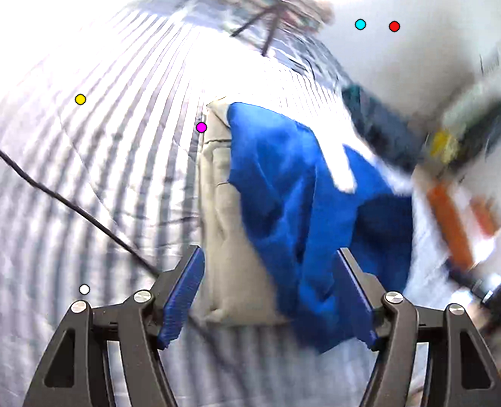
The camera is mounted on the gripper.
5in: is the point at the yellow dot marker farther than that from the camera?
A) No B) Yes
B)
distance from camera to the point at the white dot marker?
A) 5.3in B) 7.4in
A)
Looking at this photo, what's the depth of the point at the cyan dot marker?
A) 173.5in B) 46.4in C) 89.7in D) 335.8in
B)
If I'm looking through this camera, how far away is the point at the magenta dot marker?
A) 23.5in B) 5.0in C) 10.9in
C)
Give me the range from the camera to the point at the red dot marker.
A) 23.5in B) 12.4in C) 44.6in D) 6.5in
C)
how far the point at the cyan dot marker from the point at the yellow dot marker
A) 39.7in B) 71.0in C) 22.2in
B)
